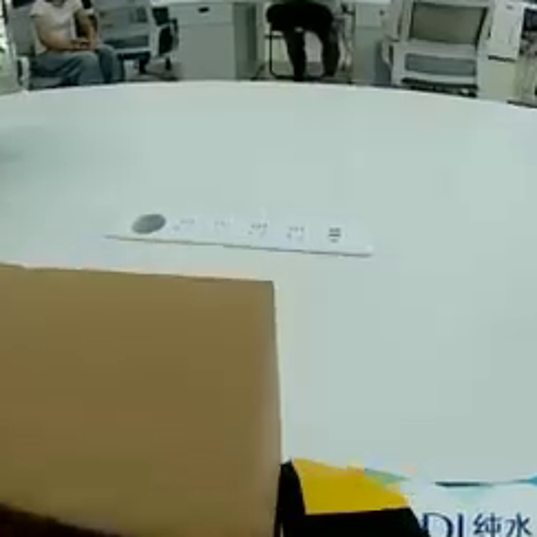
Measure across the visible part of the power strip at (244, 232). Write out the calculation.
Actual span ≈ 27.5 cm
Opposite edges: (123, 224), (370, 241)
Span in pixels = √((370 − 123)² + (241 − 224)²) = 248 px
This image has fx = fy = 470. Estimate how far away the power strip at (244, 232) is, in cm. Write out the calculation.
Distance = focal length × actual span ÷ span in pixels = 470 × 27.5 ÷ 248 = 52.1 cm
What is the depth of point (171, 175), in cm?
61.2
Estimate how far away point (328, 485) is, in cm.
9.5
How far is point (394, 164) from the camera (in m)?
0.62
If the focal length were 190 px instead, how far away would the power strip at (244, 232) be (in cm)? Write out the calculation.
Distance = focal length × actual span ÷ span in pixels = 190 × 27.5 ÷ 248 = 21.1 cm
